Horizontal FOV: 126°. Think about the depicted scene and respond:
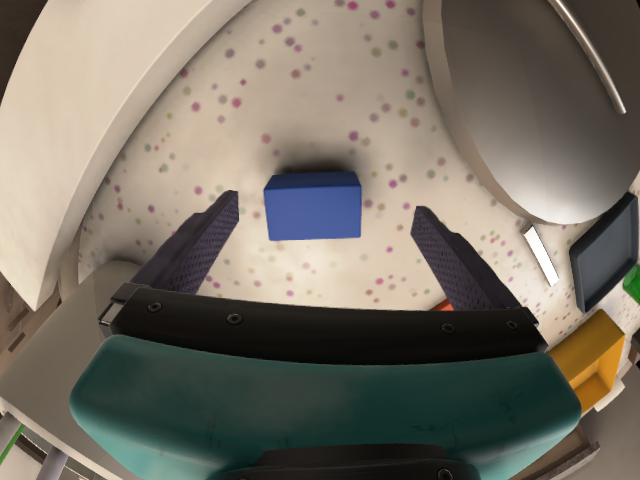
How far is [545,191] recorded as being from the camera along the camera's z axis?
227 millimetres

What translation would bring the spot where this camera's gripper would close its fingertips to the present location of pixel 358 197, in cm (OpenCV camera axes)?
(2.4, -1.2, 0.9)

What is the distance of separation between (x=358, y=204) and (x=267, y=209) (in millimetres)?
70

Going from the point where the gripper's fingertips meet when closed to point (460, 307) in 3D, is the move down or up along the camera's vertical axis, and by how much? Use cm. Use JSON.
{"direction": "down", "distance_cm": 5.3}

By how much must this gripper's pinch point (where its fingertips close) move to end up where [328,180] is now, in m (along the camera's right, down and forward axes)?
(0.001, -0.027, 0.018)

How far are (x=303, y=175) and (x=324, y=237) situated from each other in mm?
57

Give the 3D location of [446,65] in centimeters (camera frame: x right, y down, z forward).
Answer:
(10.0, -13.9, 18.6)

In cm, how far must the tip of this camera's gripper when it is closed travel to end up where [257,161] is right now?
8.9

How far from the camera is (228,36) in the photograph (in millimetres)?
196

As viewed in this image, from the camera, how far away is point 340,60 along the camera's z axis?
20.8 centimetres

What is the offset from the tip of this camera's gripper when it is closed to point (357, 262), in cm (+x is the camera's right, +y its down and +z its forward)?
(3.3, 4.3, 8.8)

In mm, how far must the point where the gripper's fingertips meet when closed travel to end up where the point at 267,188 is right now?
49

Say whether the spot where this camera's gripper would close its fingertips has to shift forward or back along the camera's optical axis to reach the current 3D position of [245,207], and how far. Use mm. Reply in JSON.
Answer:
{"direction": "forward", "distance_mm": 61}

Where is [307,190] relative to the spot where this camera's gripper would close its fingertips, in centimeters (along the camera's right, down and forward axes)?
(-1.5, -1.7, 0.7)

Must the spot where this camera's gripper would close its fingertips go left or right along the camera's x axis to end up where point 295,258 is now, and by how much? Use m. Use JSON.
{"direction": "left", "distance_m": 0.030}

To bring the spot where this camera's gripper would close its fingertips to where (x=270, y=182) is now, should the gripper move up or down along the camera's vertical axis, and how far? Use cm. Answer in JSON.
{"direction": "up", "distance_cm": 2.6}

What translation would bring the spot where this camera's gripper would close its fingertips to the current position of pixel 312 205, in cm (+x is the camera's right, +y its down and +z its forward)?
(-1.1, -0.6, 1.2)

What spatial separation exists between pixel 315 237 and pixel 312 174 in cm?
5.6

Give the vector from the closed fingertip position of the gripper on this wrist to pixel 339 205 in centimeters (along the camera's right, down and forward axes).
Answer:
(1.0, -0.6, 1.2)

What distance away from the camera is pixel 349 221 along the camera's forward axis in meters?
0.23
